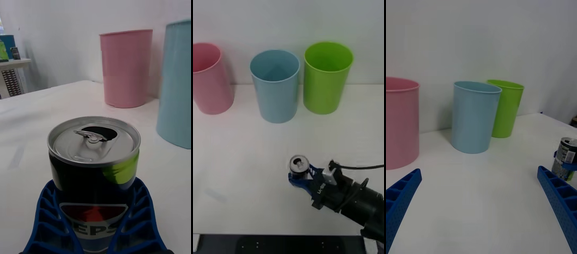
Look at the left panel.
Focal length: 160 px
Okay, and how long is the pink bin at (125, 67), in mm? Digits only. 221
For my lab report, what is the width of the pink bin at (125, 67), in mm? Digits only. 146
